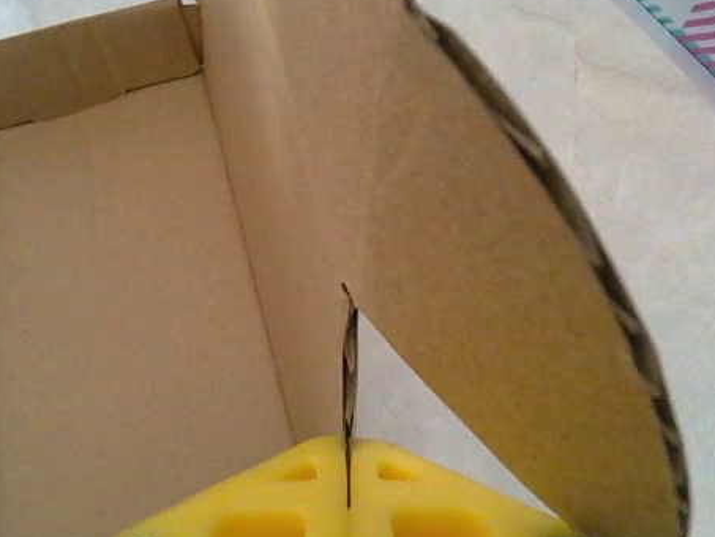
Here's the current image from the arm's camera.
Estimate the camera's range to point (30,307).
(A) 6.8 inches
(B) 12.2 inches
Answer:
(B)
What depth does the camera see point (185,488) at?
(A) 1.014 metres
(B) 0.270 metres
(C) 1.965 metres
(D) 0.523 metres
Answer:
(B)
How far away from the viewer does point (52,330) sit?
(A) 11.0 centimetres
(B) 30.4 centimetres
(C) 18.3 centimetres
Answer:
(B)
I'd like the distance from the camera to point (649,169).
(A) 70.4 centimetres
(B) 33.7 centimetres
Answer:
(B)
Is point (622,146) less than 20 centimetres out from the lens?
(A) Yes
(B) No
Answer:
(B)
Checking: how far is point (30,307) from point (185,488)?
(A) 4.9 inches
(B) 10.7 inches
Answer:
(A)
